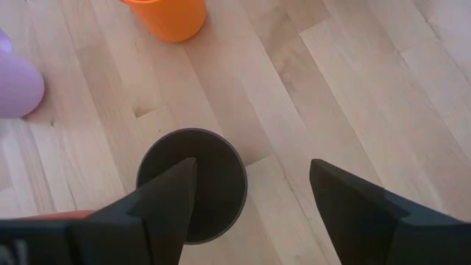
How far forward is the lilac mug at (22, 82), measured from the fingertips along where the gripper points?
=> 19.2 centimetres.
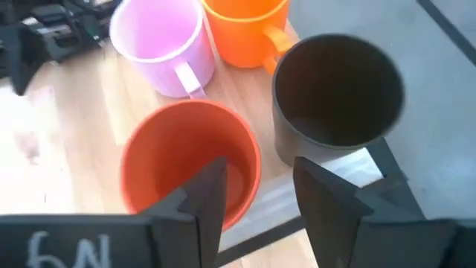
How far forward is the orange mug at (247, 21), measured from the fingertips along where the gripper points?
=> 13.2 centimetres.
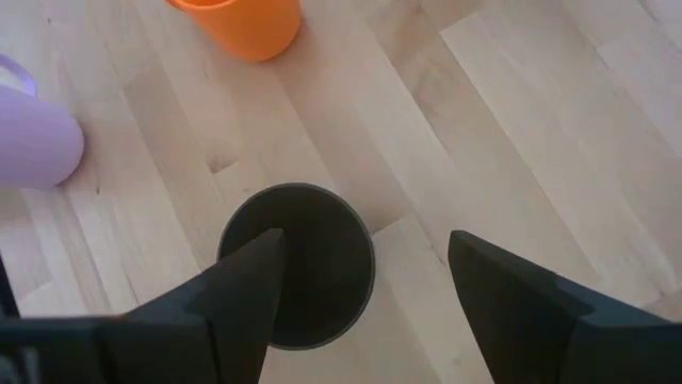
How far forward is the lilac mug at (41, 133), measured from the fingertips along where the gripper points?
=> 18.8 centimetres.
